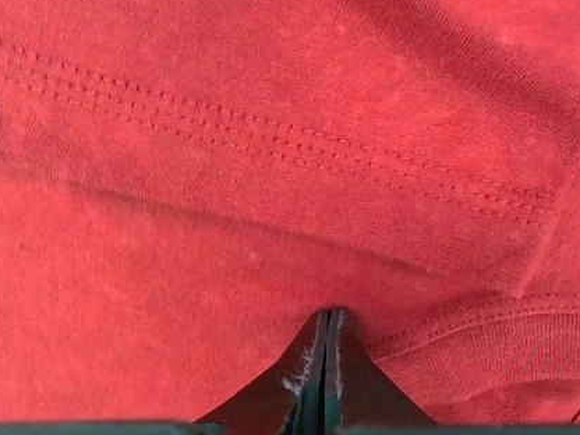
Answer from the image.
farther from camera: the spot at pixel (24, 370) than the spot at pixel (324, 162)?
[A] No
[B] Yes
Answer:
B
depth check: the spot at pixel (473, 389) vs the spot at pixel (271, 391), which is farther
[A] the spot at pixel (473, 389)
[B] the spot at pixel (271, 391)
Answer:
A
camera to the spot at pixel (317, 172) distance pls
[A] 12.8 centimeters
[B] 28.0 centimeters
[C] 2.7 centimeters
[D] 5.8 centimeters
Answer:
A
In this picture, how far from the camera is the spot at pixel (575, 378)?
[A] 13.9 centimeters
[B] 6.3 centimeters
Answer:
A
